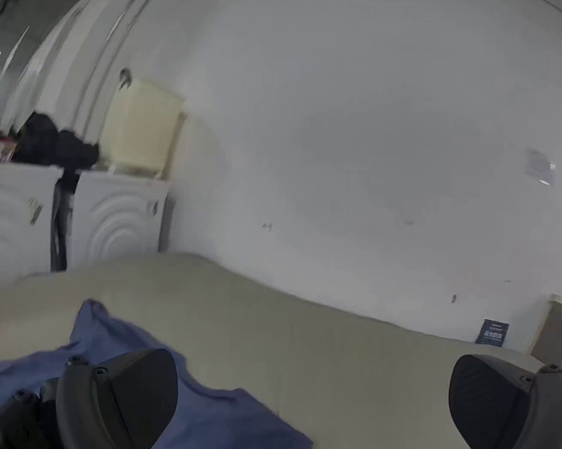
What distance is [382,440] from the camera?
334 millimetres

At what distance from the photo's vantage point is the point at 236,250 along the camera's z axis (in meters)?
1.279

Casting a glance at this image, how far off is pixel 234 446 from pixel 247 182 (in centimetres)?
114.2

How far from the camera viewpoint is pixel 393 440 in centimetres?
33.1

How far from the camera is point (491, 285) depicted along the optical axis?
33.69 inches

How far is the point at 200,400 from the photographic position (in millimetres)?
389

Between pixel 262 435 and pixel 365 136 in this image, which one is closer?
pixel 262 435

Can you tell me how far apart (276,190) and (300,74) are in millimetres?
663

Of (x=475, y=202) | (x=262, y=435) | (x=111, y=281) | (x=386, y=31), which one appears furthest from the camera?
(x=386, y=31)

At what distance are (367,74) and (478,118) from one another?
0.621 meters

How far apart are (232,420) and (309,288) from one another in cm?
82.8

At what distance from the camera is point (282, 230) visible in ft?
3.936

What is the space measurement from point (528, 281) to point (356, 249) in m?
0.976

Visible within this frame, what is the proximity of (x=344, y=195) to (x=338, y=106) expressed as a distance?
45.8 cm

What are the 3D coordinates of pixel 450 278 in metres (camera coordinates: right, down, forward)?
(0.792, 0.248, 0.932)

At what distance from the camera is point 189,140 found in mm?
1410

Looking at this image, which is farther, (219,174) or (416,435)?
(219,174)

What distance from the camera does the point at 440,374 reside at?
0.585m

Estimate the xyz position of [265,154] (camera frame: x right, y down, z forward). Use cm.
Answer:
(-8.5, -36.6, 123.7)

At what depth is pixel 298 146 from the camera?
118.1cm

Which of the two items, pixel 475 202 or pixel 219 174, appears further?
pixel 219 174

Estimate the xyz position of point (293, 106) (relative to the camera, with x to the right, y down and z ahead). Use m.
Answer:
(0.052, -0.625, 1.190)

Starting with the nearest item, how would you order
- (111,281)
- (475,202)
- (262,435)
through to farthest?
(262,435) < (111,281) < (475,202)
